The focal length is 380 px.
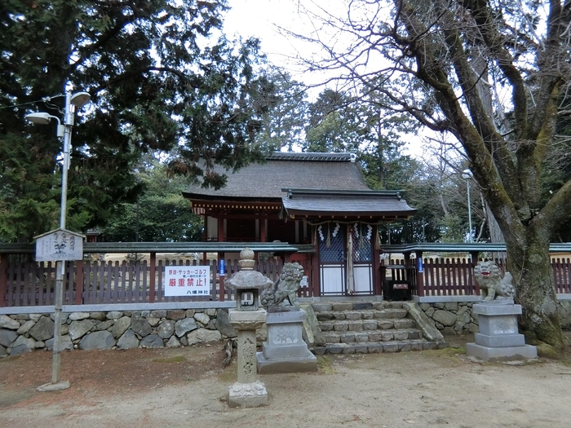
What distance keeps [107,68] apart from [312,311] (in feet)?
24.3

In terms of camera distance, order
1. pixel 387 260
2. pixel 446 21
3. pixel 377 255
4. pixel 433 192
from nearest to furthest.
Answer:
pixel 446 21 → pixel 377 255 → pixel 387 260 → pixel 433 192

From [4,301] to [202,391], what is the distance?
16.1 feet

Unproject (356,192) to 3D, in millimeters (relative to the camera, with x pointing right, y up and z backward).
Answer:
(2154, 647, -11500)

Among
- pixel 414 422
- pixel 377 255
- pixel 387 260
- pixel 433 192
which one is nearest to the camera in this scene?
pixel 414 422

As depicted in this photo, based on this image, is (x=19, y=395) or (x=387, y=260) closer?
(x=19, y=395)

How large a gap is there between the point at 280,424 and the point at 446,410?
6.70ft

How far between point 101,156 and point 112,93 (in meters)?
1.98

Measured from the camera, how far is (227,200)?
14047mm

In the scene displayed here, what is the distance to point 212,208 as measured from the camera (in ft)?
47.0

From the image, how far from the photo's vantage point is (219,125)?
9242mm

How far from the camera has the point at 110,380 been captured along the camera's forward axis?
5980mm

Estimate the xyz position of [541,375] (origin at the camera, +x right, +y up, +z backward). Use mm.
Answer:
(4033, -2547, -5941)

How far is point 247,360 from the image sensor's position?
486 cm

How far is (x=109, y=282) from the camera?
788 cm

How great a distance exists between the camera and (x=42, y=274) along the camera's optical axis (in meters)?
7.66

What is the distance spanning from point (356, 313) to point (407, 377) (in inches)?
98.3

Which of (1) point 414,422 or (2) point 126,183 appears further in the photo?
(2) point 126,183

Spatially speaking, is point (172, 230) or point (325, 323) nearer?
point (325, 323)

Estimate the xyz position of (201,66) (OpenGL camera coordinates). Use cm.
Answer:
(-206, 360, -919)

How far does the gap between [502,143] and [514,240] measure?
6.34 feet

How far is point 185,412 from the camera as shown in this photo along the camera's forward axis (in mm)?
4629

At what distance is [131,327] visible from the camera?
7848 millimetres
